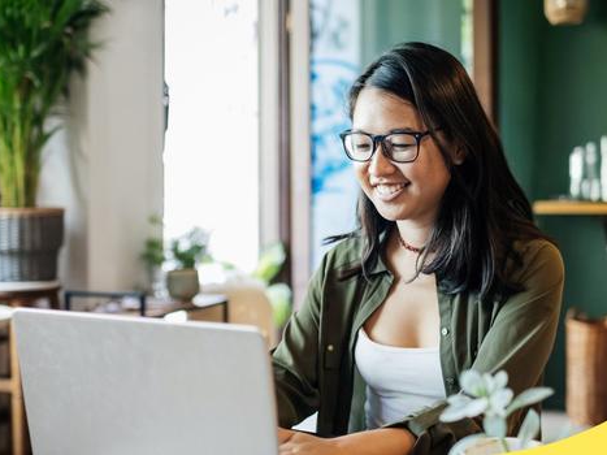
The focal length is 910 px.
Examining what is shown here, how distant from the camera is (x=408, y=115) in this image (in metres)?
1.34

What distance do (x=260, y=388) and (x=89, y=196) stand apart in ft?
9.38

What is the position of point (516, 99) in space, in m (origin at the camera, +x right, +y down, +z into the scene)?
(1.14, -0.69, 4.85)

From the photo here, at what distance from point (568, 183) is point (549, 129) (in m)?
0.31

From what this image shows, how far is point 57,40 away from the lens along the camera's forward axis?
10.6ft

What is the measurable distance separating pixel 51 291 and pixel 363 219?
1917 mm

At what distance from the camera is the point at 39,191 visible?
357 centimetres

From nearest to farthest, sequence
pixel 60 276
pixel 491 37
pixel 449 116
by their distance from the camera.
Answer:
pixel 449 116
pixel 60 276
pixel 491 37

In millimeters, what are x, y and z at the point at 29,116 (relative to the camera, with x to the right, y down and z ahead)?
(-949, -385, 3155)

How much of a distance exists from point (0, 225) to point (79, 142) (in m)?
0.55

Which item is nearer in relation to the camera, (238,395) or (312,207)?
(238,395)

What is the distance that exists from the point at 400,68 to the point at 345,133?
129 mm

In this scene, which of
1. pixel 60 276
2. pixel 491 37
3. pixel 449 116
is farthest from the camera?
pixel 491 37

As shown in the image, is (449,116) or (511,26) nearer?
(449,116)

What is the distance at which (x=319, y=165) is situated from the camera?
4644 mm

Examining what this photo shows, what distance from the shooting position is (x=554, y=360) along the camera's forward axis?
4890 millimetres

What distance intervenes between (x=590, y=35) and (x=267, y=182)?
189 cm

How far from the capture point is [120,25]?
3.57 m

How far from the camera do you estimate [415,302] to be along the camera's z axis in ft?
4.90

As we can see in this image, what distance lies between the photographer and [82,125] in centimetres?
348

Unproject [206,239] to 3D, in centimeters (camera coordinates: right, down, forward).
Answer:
(-39, 5, 365)

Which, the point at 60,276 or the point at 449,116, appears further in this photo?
the point at 60,276

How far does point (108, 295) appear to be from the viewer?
3155 mm
